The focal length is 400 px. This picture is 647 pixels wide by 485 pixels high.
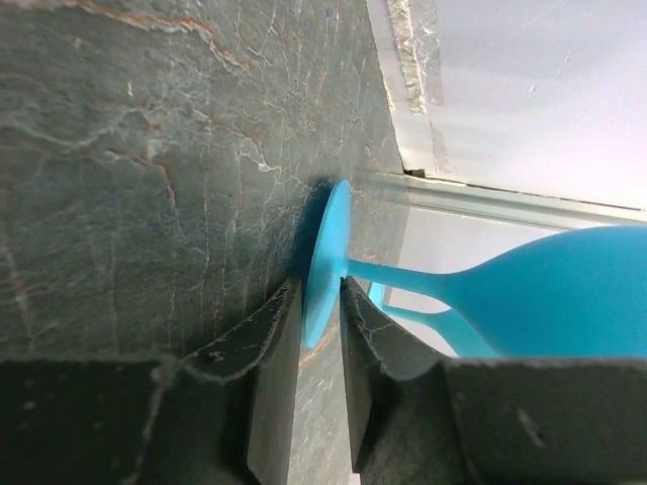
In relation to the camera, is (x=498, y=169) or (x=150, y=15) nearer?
(x=150, y=15)

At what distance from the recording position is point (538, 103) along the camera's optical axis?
0.822ft

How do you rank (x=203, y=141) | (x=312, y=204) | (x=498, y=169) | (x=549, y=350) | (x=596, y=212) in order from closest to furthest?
(x=203, y=141), (x=549, y=350), (x=312, y=204), (x=498, y=169), (x=596, y=212)

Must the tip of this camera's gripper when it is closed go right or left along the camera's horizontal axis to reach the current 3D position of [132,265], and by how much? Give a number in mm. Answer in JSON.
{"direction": "left", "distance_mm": 34}

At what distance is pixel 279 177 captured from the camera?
0.126 metres

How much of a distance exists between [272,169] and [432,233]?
40.7 cm

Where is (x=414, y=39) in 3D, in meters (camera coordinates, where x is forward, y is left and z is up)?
(0.208, -0.049, 0.108)

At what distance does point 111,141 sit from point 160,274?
0.029m

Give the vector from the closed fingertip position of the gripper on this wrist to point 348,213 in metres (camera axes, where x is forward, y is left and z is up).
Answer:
(0.039, -0.014, 0.031)

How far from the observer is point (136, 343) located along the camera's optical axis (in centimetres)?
7.9

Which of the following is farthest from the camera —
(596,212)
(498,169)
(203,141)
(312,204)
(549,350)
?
(596,212)

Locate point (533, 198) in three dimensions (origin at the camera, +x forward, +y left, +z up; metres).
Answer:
(0.445, -0.238, 0.051)

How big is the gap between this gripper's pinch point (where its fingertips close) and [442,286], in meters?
0.049

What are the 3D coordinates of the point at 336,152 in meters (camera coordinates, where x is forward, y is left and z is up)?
(0.172, -0.006, 0.040)

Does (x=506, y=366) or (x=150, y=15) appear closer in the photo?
(x=506, y=366)

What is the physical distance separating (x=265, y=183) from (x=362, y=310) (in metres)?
0.047

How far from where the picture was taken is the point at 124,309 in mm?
75

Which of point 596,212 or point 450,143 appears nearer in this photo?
point 450,143

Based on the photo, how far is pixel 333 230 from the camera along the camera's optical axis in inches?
6.57

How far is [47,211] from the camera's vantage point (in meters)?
0.057

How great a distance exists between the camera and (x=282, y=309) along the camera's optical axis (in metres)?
0.107

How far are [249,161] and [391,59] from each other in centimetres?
15.6

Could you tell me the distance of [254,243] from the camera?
11.8 cm

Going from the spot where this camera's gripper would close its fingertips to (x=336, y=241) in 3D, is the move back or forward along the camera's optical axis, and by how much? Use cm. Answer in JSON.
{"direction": "forward", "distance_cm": 2.3}

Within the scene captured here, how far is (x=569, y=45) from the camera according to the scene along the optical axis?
193 mm

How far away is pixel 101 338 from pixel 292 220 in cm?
8.1

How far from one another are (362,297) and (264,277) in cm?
3.3
